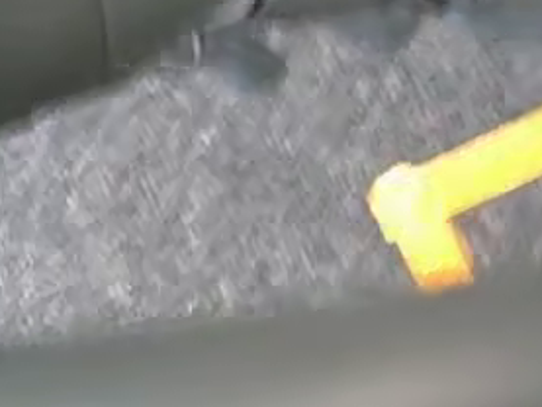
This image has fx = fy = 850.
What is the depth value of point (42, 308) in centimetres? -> approx. 80.0 cm
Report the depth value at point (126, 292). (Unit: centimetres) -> approx. 78.4 cm
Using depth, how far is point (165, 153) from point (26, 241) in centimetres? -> approx. 15.7 cm
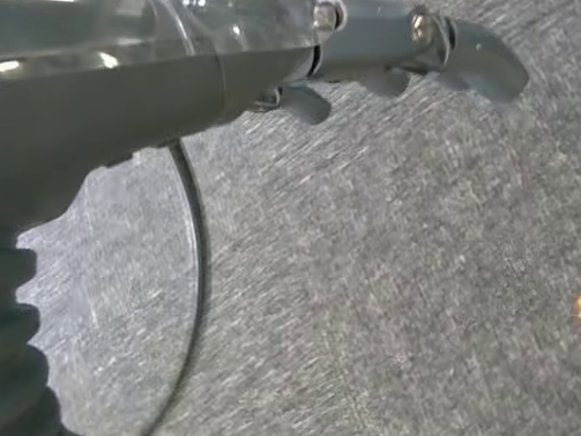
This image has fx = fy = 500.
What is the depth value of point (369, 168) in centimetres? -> approx. 76.9 cm
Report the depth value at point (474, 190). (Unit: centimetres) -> approx. 68.4 cm
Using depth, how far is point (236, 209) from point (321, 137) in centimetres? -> approx. 19.5 cm
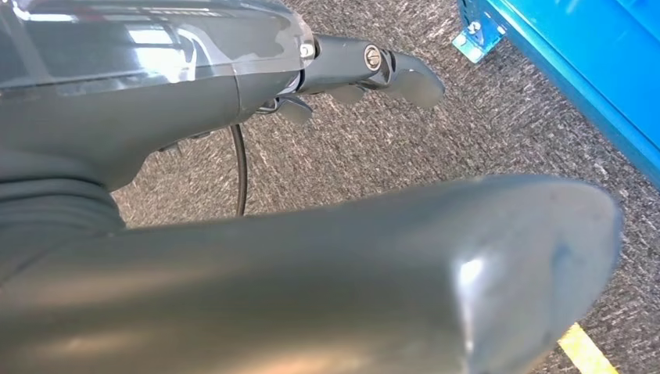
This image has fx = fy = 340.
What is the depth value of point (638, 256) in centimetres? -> approx. 56.3 cm
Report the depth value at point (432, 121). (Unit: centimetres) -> approx. 68.6 cm
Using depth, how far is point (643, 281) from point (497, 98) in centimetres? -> approx. 40.0 cm
